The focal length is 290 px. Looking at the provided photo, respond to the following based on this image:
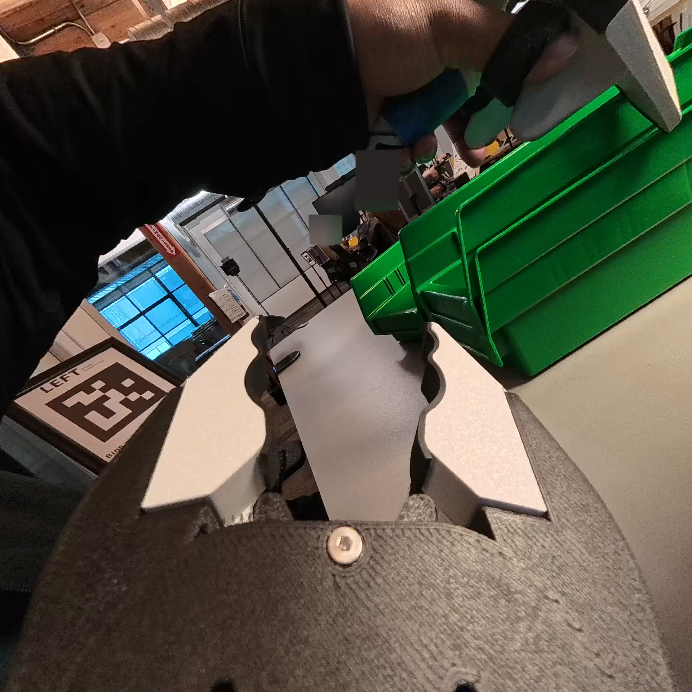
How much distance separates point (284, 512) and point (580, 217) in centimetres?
21.9

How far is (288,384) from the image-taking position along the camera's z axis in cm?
50.4

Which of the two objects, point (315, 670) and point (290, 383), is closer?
point (315, 670)

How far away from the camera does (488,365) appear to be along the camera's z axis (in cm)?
24.3

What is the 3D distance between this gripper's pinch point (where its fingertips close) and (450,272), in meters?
0.144

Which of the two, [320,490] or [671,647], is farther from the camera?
[320,490]

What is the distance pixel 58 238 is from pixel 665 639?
385 millimetres

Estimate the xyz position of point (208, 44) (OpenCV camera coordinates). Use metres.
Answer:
(-0.081, -0.178, 0.172)

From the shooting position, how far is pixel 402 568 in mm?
48

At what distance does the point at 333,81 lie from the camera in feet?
0.570

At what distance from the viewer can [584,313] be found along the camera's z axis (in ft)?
0.636

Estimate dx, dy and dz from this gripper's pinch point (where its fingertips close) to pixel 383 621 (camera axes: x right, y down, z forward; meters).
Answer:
(0.007, 0.055, -0.110)

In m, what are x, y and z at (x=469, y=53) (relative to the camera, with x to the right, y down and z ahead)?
(0.066, -0.156, 0.155)

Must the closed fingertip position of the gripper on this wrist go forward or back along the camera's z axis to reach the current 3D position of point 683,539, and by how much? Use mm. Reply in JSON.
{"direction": "back", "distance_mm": 48}

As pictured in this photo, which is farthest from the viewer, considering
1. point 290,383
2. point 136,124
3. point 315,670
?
point 290,383

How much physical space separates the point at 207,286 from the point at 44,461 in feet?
8.126

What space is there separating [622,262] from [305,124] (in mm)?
225

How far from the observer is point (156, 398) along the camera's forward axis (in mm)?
671

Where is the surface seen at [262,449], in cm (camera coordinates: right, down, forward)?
(-2.0, 2.5, 7.1)

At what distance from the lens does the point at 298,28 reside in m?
0.164

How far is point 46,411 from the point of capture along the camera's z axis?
574mm

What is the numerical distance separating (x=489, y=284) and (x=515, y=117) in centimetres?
9.3

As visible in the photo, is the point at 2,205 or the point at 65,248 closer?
the point at 2,205

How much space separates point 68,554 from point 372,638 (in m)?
0.054

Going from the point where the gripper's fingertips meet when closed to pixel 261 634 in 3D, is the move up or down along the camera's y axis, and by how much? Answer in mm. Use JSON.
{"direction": "down", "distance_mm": 55}

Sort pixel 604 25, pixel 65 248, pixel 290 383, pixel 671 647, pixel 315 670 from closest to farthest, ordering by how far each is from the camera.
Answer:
pixel 315 670, pixel 671 647, pixel 604 25, pixel 65 248, pixel 290 383

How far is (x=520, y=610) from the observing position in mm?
44
